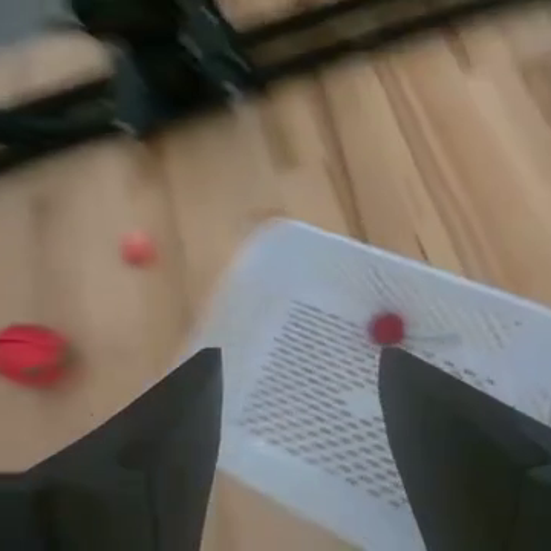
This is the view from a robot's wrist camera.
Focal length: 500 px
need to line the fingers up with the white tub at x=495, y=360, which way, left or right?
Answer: right
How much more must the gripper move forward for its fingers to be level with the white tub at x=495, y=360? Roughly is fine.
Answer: approx. 0.19 m
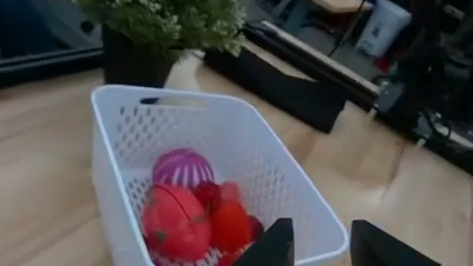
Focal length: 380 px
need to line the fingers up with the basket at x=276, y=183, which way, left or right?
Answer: left
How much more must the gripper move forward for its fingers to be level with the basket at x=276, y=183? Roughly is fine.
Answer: approx. 0.22 m
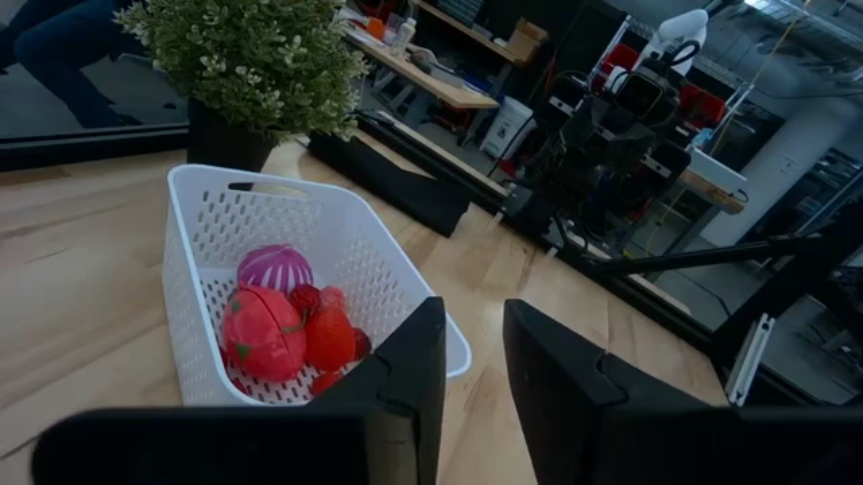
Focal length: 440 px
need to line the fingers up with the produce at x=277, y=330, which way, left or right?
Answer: left
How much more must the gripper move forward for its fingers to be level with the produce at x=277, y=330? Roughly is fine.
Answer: approx. 0.13 m
